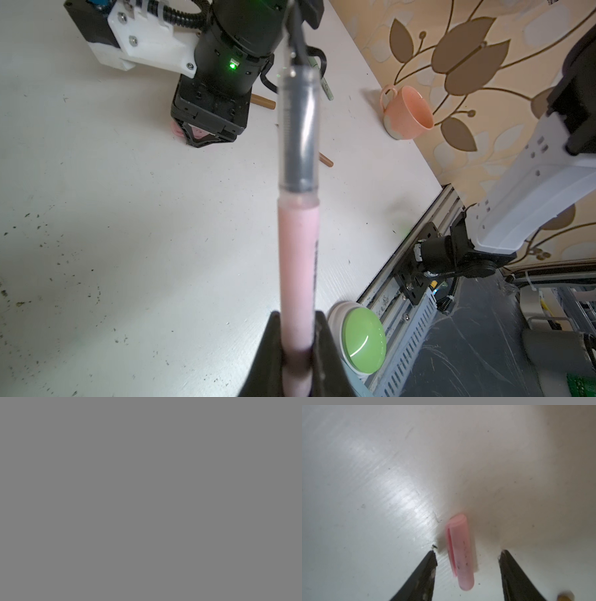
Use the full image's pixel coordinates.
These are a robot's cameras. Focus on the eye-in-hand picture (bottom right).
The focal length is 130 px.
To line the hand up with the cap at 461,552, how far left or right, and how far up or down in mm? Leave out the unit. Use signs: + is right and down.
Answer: [-3, -3]
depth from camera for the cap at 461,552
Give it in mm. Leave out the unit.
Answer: 94
